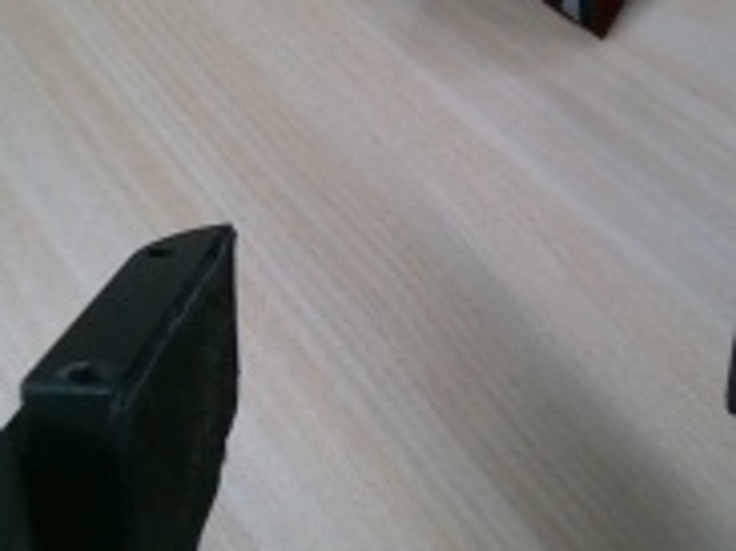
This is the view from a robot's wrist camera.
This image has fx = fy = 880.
**Question:** Would you say pixel [215, 275] or pixel [605, 299] is farther from the camera?
**Answer:** pixel [605, 299]

**Question:** Say the depth of pixel [480, 287]. A rough figure will do. Write numbers in words.
**Answer:** one hundred sixty-two millimetres

**Question:** Please report the distance between the lens and pixel [484, 512]. A rough figure will do. Write numbers in words.
**Answer:** one hundred fifty millimetres

